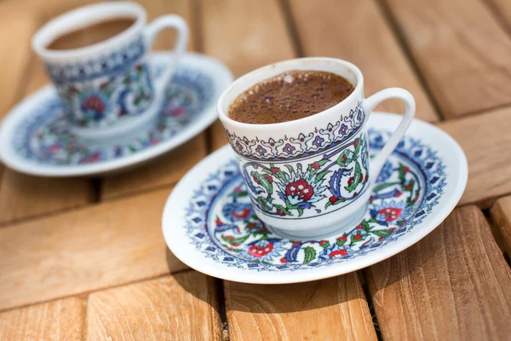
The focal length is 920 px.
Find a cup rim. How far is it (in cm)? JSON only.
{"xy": [298, 120], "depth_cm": 34.4}
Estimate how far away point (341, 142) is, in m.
0.355
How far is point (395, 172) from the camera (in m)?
0.397
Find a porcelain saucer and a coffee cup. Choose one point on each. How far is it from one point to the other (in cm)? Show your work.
Porcelain saucer: pixel (275, 258), depth ≈ 36.5 cm
Coffee cup: pixel (311, 154), depth ≈ 35.3 cm
Difference across the image ≈ 4.3 cm
Depth difference = 36.5 - 35.3 = 1.2 cm
Total distance = sqrt(difference across the image^2 + depth difference^2) = sqrt(4.3^2 + 1.2^2) = 4.5 cm
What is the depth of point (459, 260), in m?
0.349
